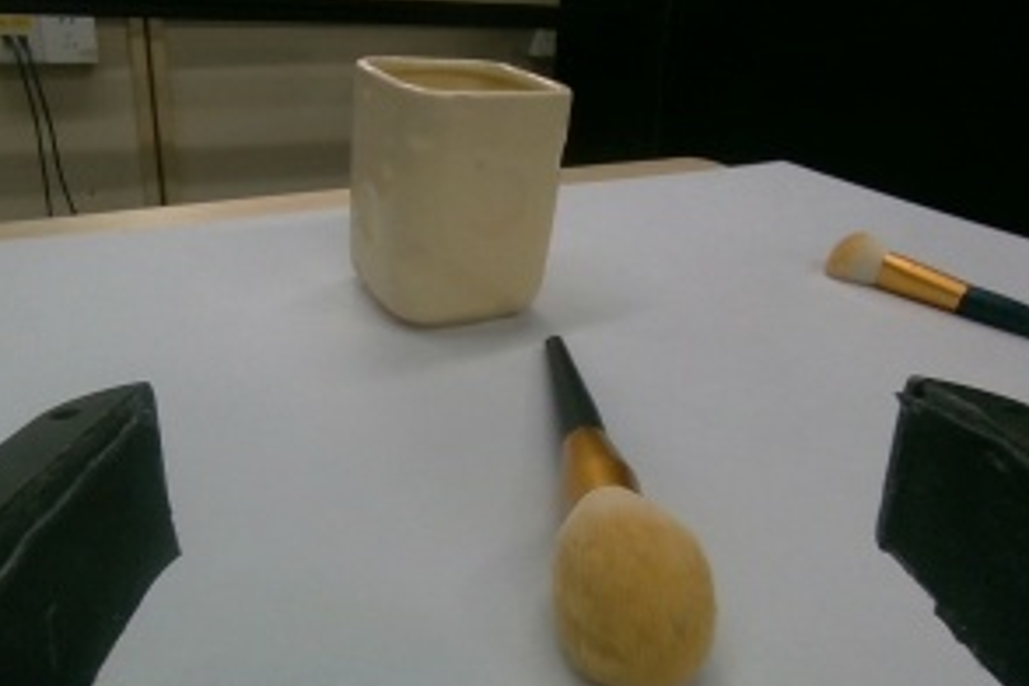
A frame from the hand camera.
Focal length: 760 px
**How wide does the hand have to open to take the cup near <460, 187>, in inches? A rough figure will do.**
4 in

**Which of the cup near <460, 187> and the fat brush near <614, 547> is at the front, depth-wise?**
the fat brush

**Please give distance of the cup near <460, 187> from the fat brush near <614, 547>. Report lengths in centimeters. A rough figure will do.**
18 cm

